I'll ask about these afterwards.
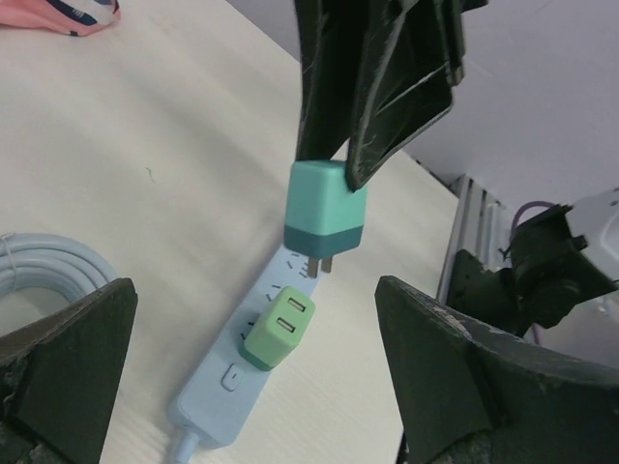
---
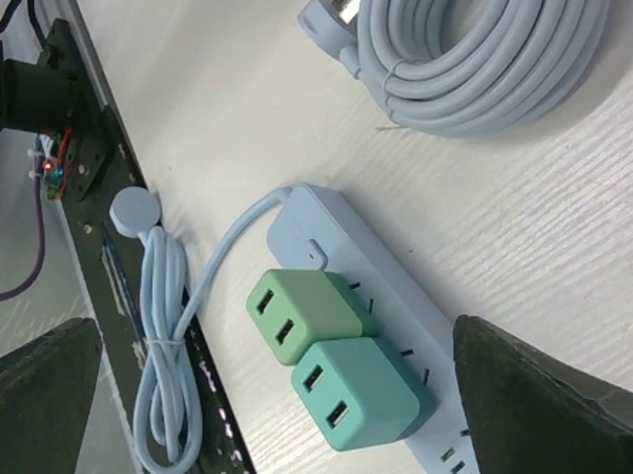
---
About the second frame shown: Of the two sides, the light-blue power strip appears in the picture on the right.
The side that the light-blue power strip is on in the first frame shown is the left.
